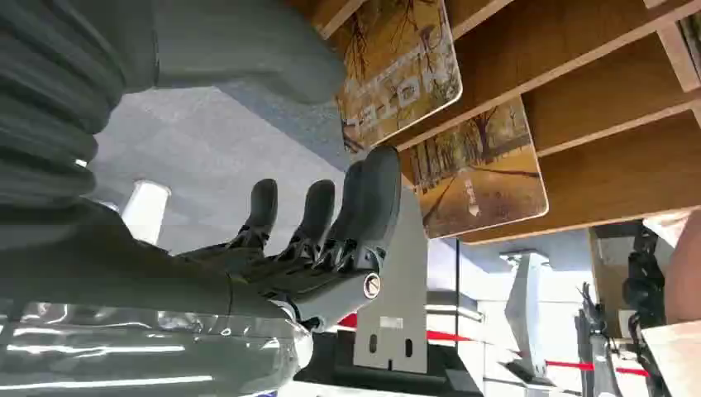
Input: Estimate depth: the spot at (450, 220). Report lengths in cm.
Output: about 14.7 cm
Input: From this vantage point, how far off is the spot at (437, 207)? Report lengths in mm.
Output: about 153 mm
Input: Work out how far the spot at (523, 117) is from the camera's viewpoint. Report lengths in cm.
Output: about 12.5 cm
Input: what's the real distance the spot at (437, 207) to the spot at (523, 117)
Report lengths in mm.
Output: about 48 mm
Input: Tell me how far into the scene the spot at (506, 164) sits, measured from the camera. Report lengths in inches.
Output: about 5.1 in
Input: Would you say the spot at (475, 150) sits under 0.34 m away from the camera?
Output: yes
